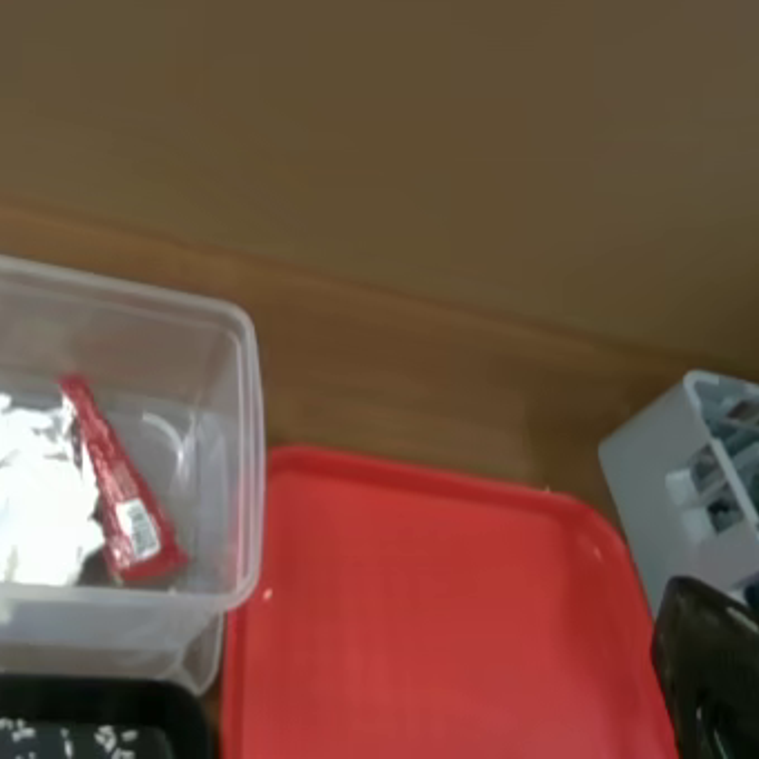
Determine whether the red-and-white wrapper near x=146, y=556 is within 0.51 m of the end-effector fingertips. Yes or no? Yes
